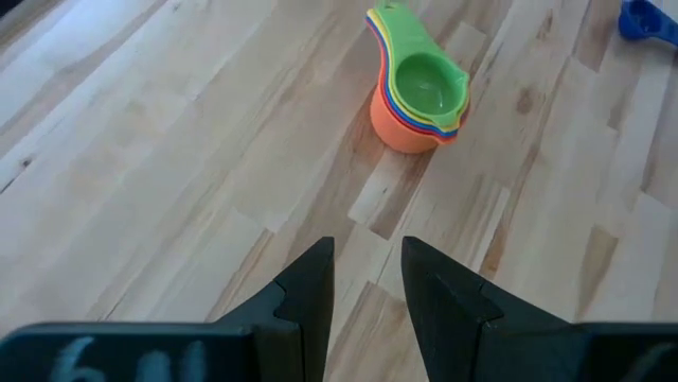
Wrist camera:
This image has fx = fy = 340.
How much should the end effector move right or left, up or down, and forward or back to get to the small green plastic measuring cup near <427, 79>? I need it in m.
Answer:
0.066 m right; 0.047 m up; 0.228 m forward
